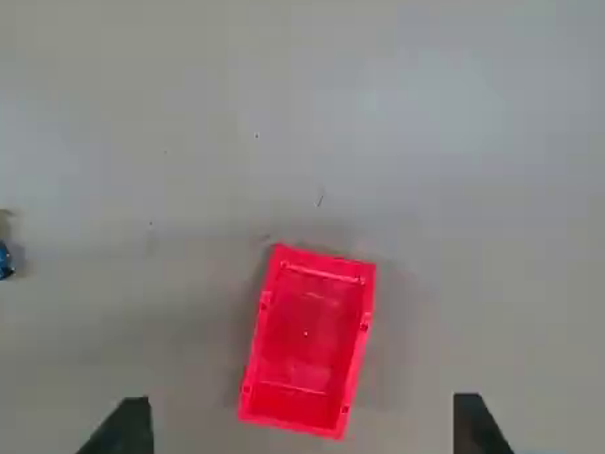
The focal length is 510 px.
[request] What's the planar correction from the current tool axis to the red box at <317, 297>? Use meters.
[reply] left 0.013 meters, down 0.079 meters
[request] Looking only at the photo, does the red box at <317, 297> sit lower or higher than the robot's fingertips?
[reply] higher
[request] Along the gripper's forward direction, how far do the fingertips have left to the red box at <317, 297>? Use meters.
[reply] 0.407 meters
